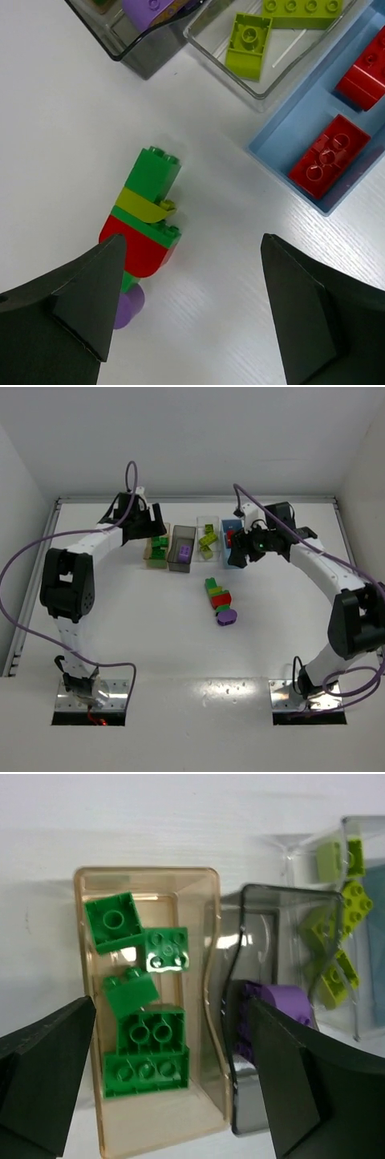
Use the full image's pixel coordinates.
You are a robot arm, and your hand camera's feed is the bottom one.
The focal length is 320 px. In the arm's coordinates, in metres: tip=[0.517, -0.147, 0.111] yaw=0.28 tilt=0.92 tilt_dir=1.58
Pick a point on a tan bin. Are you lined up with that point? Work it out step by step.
Tan bin: at (148, 872)
Spot straight below the gripper: (142, 993)
Error right in the picture ≈ -0.003 m
Error up in the picture ≈ 0.068 m
Picture right, in the arm's axes = (cos(yaw), sin(yaw)) = (cos(0.28), sin(0.28)) = (0.961, 0.276)
Picture up, in the arm's axes = (-sin(yaw), cos(yaw)) = (-0.276, 0.961)
Move = error right * picture right + error up * picture up = -0.003 * (0.961, 0.276) + 0.068 * (-0.276, 0.961) = (-0.022, 0.065) m
Target = tip + move = (0.517, -0.147) + (-0.022, 0.065) = (0.495, -0.082) m
Length of the move = sqrt((-0.022)^2 + 0.065^2) = 0.069 m
Lined up (within 0.02 m)? 0.069 >= 0.02, so no
